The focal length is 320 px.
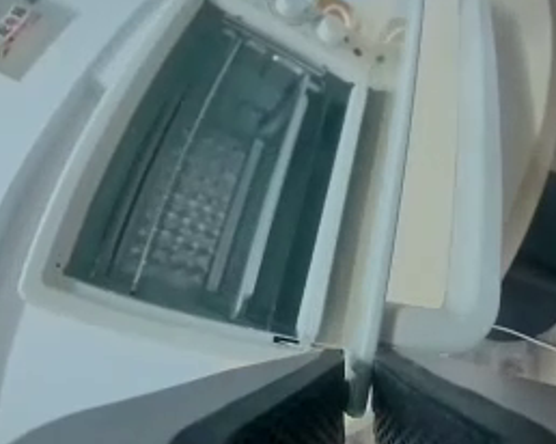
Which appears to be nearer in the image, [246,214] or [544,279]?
[246,214]

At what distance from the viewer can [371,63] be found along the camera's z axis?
0.396 meters

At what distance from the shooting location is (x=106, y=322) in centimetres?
24.5

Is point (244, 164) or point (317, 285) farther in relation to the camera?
point (244, 164)

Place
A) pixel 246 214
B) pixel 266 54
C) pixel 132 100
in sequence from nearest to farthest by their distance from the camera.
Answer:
pixel 132 100 < pixel 266 54 < pixel 246 214

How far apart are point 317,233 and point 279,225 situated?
0.045m

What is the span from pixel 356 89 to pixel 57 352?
1206mm

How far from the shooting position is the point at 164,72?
0.313 metres

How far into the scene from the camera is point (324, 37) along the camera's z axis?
36.6cm

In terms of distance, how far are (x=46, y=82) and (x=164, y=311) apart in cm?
133.8

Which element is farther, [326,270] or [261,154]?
[261,154]

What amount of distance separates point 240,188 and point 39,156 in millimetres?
1067

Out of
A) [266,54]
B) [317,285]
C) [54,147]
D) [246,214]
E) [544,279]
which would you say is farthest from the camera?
[54,147]

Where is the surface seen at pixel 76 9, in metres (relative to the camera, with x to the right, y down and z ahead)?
(-0.959, -0.921, 1.234)

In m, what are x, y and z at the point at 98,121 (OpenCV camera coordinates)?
(-0.152, -0.079, 0.256)

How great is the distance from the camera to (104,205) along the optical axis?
296 millimetres

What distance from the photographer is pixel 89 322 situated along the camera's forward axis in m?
0.239

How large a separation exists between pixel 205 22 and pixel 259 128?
21.5 cm

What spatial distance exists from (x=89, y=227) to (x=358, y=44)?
0.382m

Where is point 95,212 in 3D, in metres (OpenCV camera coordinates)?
(-0.160, -0.006, 0.277)

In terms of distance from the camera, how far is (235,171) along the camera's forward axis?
0.535 m

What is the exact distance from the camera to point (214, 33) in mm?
363

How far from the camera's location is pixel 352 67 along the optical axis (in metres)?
0.385
